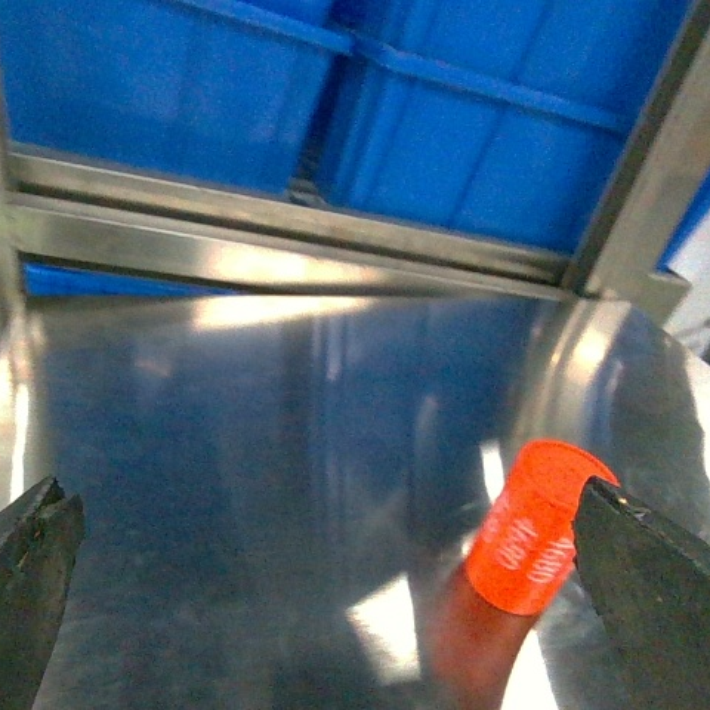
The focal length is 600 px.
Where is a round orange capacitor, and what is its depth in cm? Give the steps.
Pixel: (518, 565)
Endpoints: (495, 606), (579, 448)
Size in pixels = √((579 − 495)² + (606 − 448)²) = 179 px
Actual size ≈ 9.3 cm
Distance from the camera = focal length × actual size ÷ size in pixels = 600 × 9.3 ÷ 179 = 31.2 cm
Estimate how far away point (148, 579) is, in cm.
30.5
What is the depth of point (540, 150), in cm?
60.7
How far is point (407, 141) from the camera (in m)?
0.583
